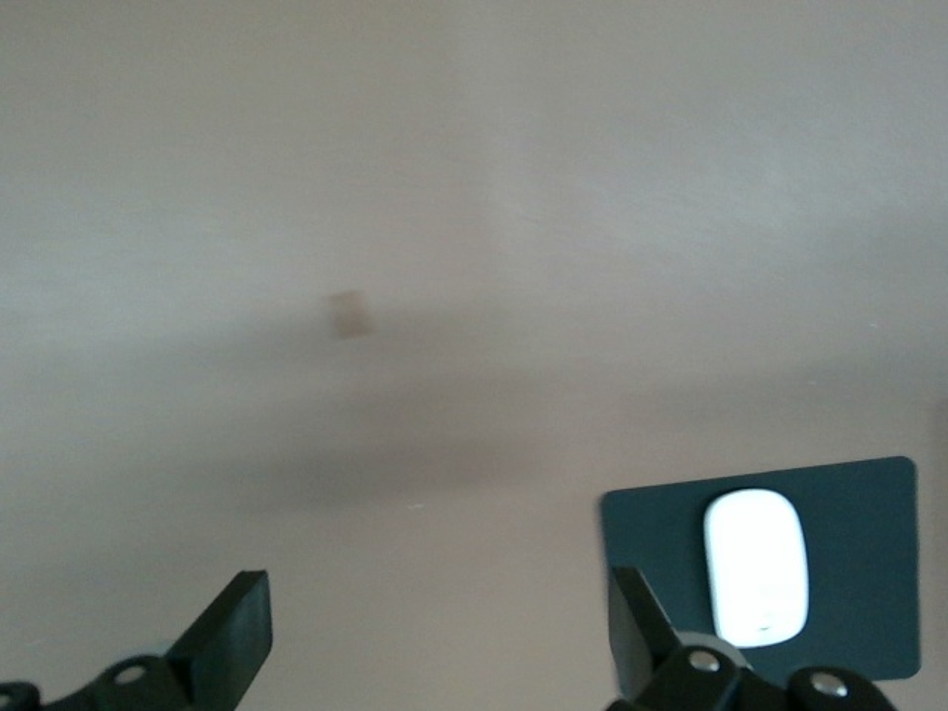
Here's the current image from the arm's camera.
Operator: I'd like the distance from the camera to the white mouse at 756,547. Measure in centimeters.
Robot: 37.0 centimeters.
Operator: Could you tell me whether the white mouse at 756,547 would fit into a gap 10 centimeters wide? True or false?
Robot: True.
